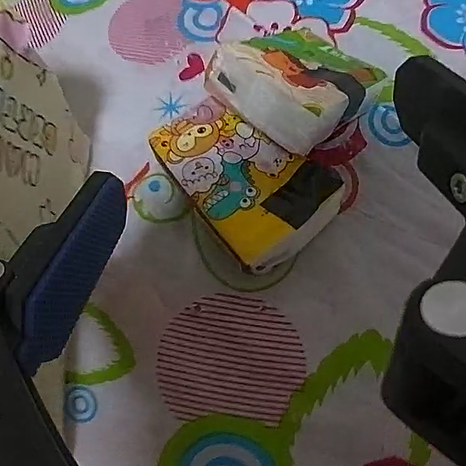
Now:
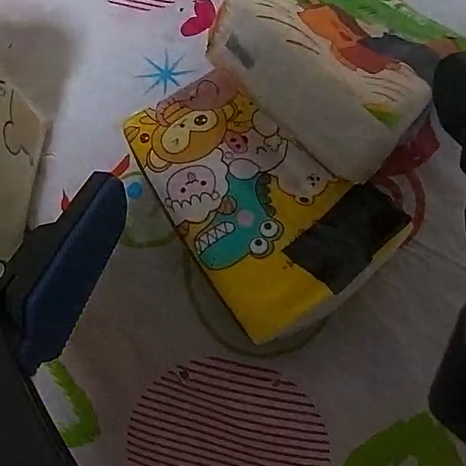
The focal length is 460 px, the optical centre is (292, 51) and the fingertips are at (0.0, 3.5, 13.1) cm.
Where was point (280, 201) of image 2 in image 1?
[257, 176]
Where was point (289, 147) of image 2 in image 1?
[261, 143]
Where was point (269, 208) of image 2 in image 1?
[250, 180]
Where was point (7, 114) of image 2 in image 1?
[70, 133]
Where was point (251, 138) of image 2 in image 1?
[236, 139]
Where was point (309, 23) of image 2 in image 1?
[269, 61]
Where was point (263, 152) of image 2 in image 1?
[244, 148]
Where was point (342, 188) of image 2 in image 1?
[296, 164]
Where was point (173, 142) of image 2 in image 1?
[184, 144]
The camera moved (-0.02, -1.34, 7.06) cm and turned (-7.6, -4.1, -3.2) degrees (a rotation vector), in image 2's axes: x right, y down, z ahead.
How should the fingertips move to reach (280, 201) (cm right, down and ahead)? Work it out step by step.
In image 1: (257, 176)
Lens distortion: small
Corrected for the turn = (257, 176) rotated by (7.6, 4.1, 3.2) degrees = (285, 111)
Shift in y = 111 - 201 = -90 px
Pixels from centre = 111 - 51 = 60 px
Depth = (focal length × move down - pixels from centre × move ahead) / shift = (460 × (-1.34) - 60 × 7.06) / (-90) = (-616.4 - 423.6) / (-90) = -1040 / (-90) = 11.6 cm
Right of the camera = (x - centre x) × depth / focal length = (280 - 292) × 11.6 / 460 = -0.3 cm
Down from the camera = (y - centre y) × depth / focal length = (201 - 51) × 11.6 / 460 = 3.8 cm
From the fingertips = (right, down, depth) - fingertips = (-0.3, 3.8, 11.6) - (0.0, 3.5, 13.1) = (-0.3, 0.3, -1.5) cm
If I closed now, would that point be between the fingertips? yes
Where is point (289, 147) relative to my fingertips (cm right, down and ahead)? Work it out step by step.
In image 1: (261, 143)
Lens distortion: small
Corrected for the turn = (261, 143) rotated by (7.6, 4.1, 3.2) degrees = (291, 80)
Shift in y = 80 - 147 = -67 px
Pixels from centre = 80 - 51 = 29 px
Depth = (focal length × move down - pixels from centre × move ahead) / shift = (460 × (-1.34) - 29 × 7.06) / (-67) = (-616.4 - 204.74) / (-67) = -821.14 / (-67) = 12.3 cm
Right of the camera = (x - centre x) × depth / focal length = (289 - 292) × 12.3 / 460 = -0.1 cm
Down from the camera = (y - centre y) × depth / focal length = (147 - 51) × 12.3 / 460 = 2.6 cm
From the fingertips = (right, down, depth) - fingertips = (-0.1, 2.6, 12.3) - (0.0, 3.5, 13.1) = (-0.1, -0.9, -0.8) cm
If I closed now, would that point be between the fingertips? maybe
